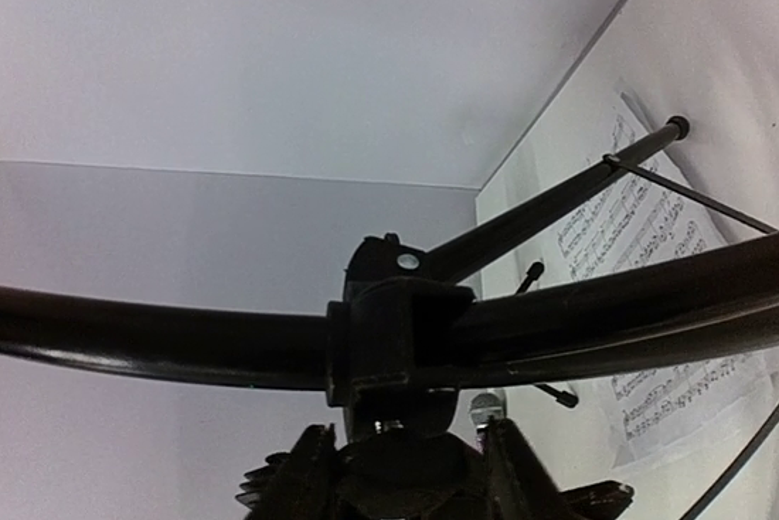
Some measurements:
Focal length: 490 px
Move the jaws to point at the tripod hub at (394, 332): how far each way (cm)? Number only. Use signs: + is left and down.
0.3, -2.8
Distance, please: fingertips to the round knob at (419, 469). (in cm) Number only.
0.7
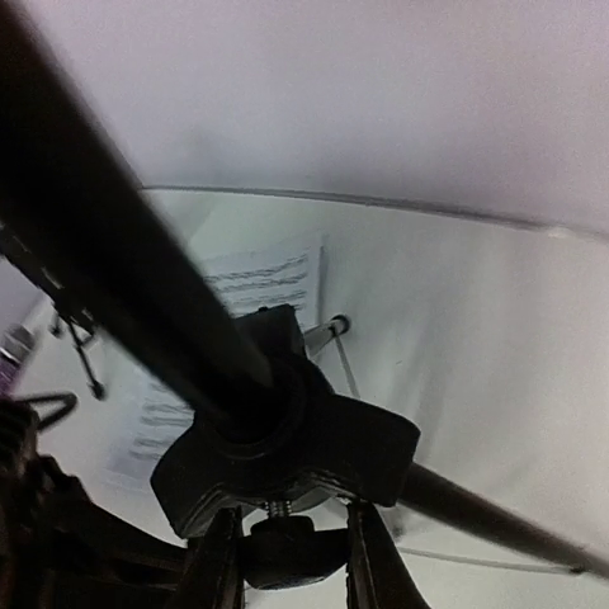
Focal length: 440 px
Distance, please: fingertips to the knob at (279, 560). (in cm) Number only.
2.2
